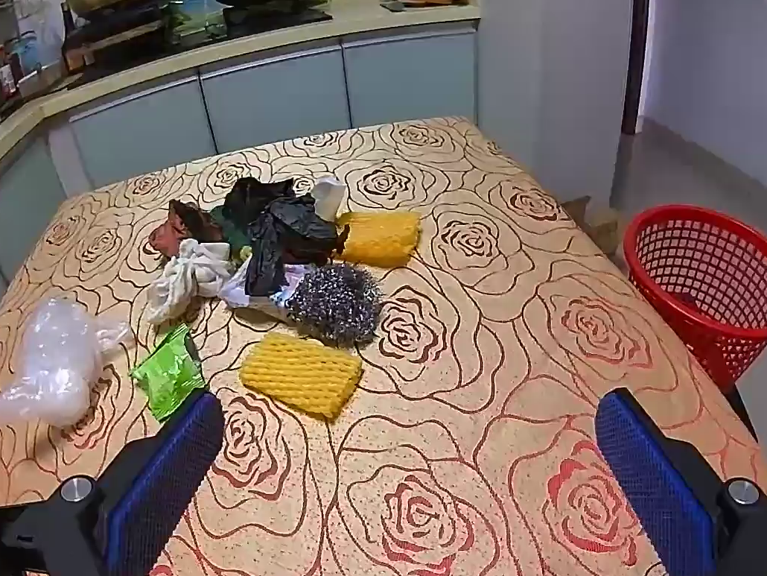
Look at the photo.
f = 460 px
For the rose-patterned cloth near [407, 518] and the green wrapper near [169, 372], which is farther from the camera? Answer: the green wrapper
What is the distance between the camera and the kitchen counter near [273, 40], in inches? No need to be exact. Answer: 39 in
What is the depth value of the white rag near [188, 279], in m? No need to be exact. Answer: 0.34 m
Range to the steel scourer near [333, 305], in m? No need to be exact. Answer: 0.32 m
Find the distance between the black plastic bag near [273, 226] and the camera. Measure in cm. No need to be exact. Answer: 34 cm
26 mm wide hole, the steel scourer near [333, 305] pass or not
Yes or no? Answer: no
